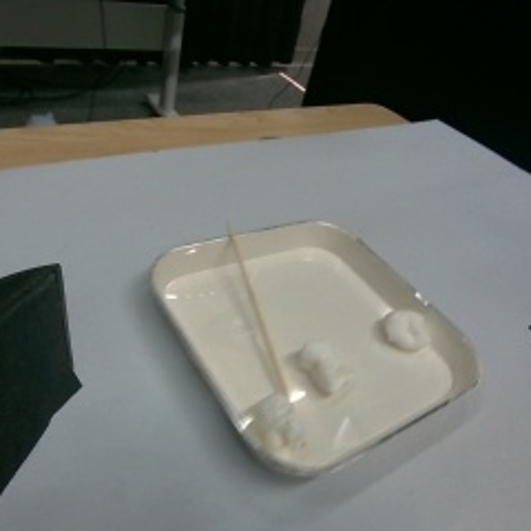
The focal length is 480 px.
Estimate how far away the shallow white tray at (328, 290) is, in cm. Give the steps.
Real size ≈ 14.8 cm
Edges: (256, 232), (385, 437)
Size in pixels = √((385 − 256)² + (437 − 232)²) = 242 px
Depth = focal length × real size ÷ size in pixels = 480 × 14.8 ÷ 242 = 29.4 cm
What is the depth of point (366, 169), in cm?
46.7
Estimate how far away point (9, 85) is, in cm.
173.6
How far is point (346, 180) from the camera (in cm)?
44.1
